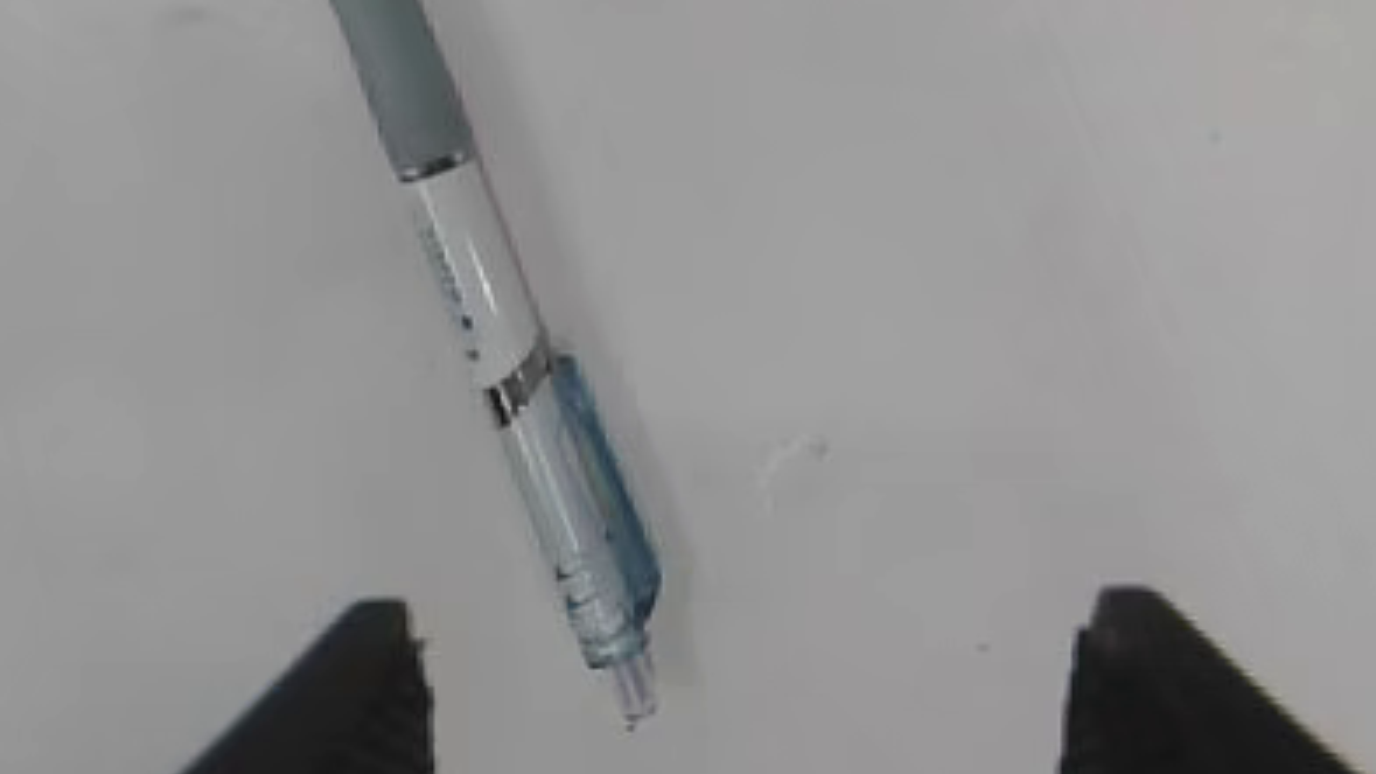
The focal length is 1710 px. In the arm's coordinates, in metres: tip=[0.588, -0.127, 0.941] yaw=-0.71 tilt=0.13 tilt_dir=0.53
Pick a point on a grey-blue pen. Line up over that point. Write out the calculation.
Grey-blue pen: at (589, 534)
Where the gripper would land: (680, 157)
Gap right in the picture ≈ -0.015 m
Gap up in the picture ≈ -0.056 m
Picture right, in the arm's axes = (cos(yaw), sin(yaw)) = (cos(-0.71), sin(-0.71)) = (0.758, -0.652)
Picture up, in the arm's axes = (-sin(yaw), cos(yaw)) = (0.652, 0.758)
Move = gap right × picture right + gap up × picture up = -0.015 × (0.758, -0.652) + (-0.056) × (0.652, 0.758) = (-0.048, -0.033) m
New position = tip + move = (0.588, -0.127) + (-0.048, -0.033) = (0.540, -0.160) m
Distance to move = √((-0.048)² + (-0.033)²) = 0.058 m
Lined up before the move (within 0.02 m)? 0.058 ≥ 0.02, so no
